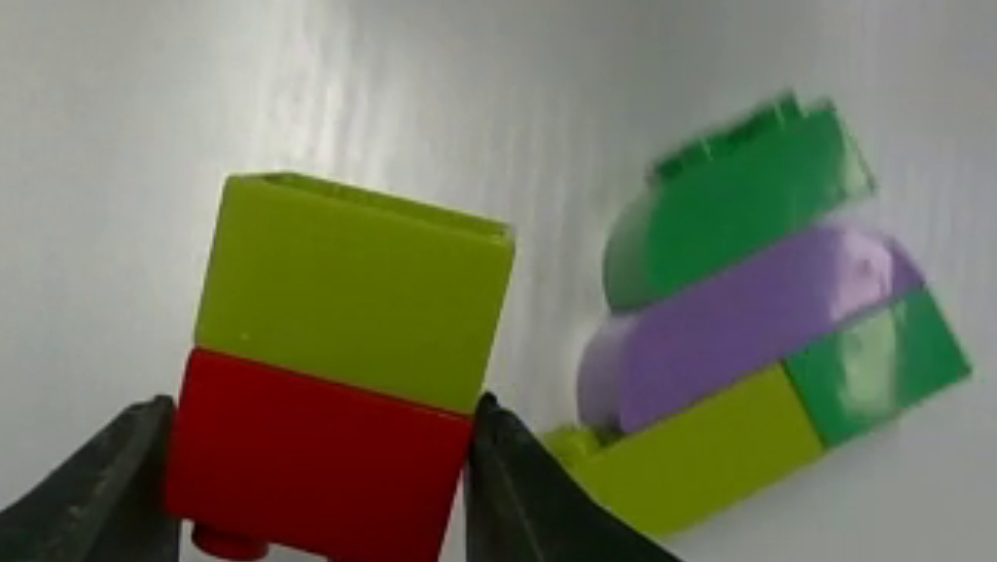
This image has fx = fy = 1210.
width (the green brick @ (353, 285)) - 2 centimeters
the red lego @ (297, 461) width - 2 centimeters
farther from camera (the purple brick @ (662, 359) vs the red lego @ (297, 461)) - the purple brick
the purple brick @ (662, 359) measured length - 7 centimeters
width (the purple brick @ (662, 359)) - 2 centimeters
